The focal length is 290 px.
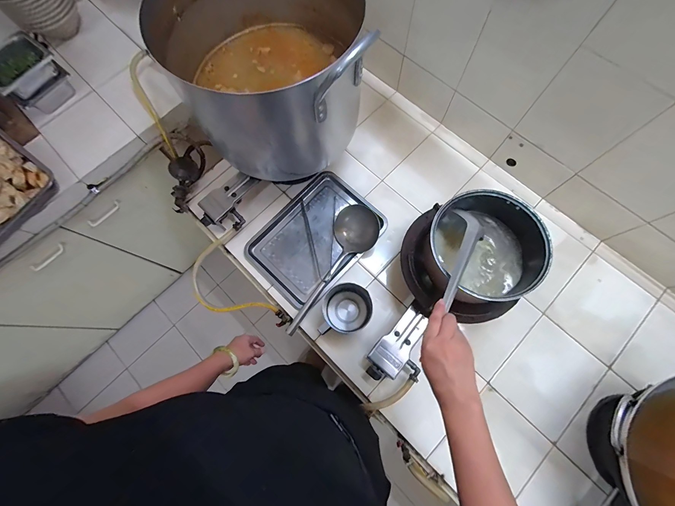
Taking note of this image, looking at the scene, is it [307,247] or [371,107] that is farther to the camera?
[371,107]

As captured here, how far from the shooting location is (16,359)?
3.699 ft

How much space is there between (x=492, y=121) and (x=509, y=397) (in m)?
0.76

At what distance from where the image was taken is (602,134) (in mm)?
658

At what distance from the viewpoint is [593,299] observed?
801 mm

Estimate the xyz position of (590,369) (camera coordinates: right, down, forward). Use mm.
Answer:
(636, 292, 734)

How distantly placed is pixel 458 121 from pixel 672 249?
2.104ft

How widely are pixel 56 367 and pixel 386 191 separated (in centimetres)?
161.2

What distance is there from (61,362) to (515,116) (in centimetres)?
197.5

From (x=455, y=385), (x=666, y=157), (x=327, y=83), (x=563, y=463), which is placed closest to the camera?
(x=455, y=385)

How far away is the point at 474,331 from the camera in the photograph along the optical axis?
2.610 feet

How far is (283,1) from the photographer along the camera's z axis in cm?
76.3

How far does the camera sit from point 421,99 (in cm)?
96.5

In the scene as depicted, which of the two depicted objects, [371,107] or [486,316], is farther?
[371,107]

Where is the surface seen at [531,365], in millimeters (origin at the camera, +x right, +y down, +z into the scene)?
(507, 294, 765)

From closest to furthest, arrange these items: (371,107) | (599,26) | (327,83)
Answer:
(327,83) < (599,26) < (371,107)

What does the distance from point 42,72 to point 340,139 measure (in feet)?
2.85

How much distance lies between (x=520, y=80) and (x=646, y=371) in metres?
0.84

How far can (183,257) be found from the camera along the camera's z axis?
1459 mm

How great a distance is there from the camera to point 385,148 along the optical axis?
3.132ft

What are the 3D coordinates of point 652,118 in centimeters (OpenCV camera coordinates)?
(61.6, -26.2, 57.0)

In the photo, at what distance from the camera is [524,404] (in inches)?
29.26

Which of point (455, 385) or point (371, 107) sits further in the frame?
point (371, 107)
